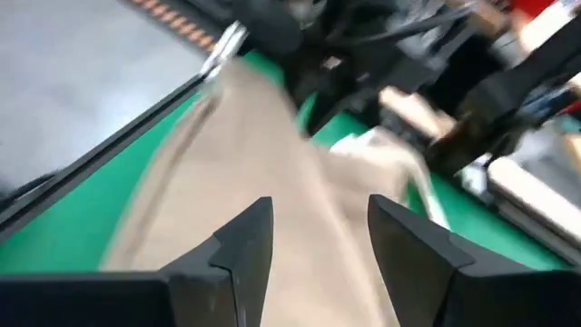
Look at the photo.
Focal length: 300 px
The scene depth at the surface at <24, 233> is 22.1 cm.
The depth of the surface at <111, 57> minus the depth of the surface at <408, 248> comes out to 128.9 cm.
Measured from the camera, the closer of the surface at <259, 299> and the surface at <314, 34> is the surface at <259, 299>.
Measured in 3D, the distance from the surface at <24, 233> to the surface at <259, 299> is 23.3 cm.
